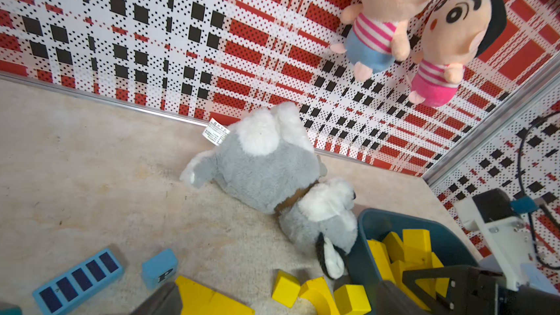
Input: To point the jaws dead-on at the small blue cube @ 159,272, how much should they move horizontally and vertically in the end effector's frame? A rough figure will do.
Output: left by 0.12 metres, down by 0.10 metres
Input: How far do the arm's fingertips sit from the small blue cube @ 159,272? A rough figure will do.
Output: 0.18 metres
